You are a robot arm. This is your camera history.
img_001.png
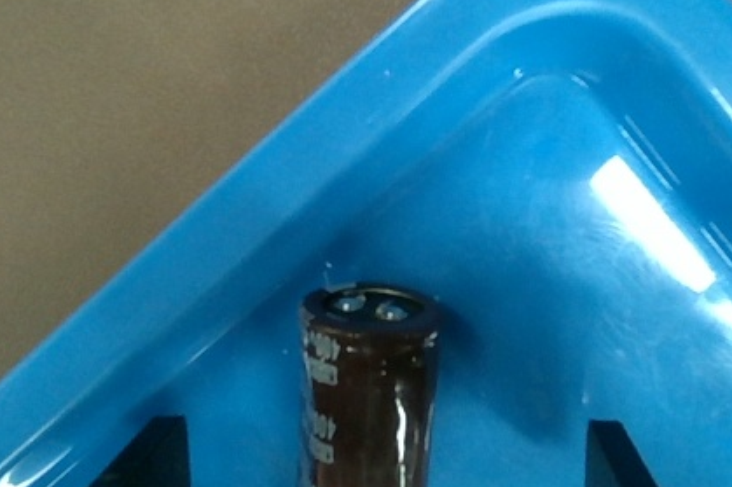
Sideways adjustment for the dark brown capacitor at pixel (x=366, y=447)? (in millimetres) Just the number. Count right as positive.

-2

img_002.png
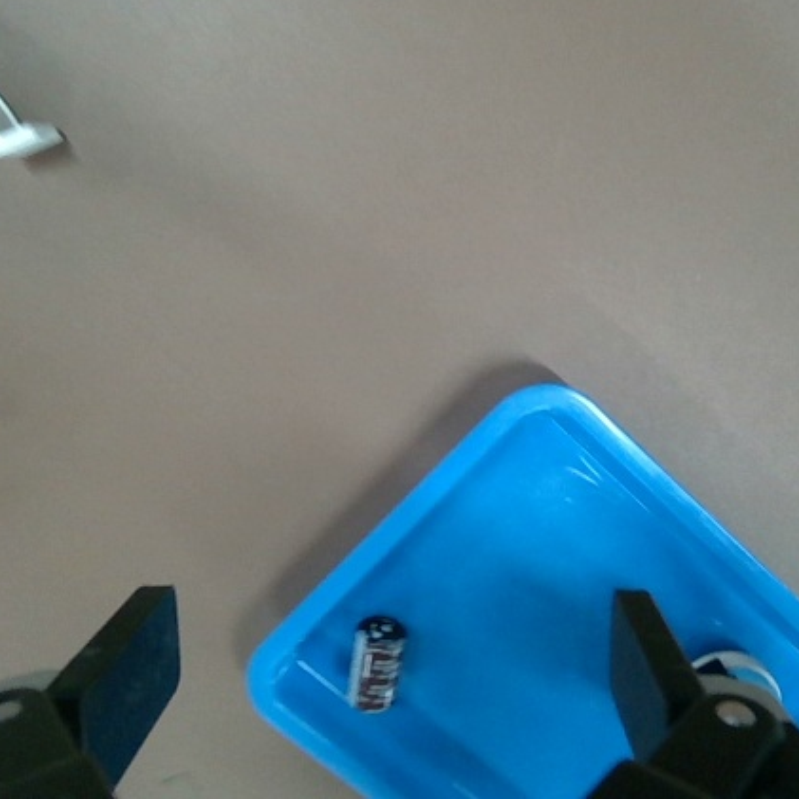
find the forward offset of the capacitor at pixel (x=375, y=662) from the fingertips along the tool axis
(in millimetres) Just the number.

243

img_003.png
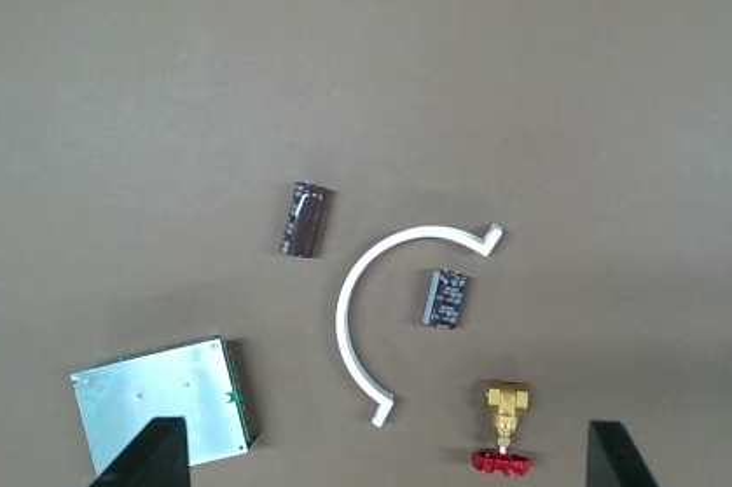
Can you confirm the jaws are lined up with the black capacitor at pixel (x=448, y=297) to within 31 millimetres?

no

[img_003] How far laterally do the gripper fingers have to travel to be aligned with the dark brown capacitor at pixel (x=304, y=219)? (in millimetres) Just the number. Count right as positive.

-96

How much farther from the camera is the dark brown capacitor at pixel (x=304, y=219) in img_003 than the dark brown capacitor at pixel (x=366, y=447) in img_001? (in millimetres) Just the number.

444

